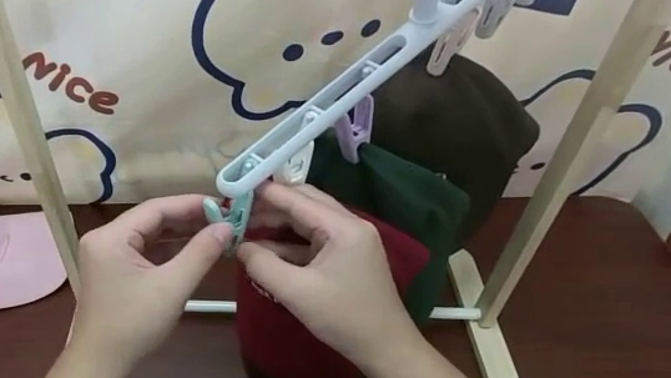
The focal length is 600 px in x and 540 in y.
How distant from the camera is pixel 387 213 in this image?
0.455m

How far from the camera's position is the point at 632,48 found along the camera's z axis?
438mm

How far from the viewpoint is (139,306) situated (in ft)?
1.040

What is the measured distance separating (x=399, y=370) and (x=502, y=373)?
307 mm

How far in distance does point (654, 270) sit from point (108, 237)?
660 millimetres

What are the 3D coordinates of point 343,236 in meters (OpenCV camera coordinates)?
(0.004, 0.031, 0.352)

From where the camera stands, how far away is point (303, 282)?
0.350 m

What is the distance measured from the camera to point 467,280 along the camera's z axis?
706 mm

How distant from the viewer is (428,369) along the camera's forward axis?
353mm

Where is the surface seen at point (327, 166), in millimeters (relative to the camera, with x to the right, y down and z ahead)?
(-8, -19, 480)

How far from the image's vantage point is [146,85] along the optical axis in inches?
22.38

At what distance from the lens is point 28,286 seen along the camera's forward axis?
23.78 inches

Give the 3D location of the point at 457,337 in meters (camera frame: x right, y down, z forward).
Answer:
(0.126, 0.177, 0.666)

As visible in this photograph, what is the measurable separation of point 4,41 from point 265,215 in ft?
0.719

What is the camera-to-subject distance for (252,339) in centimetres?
56.2
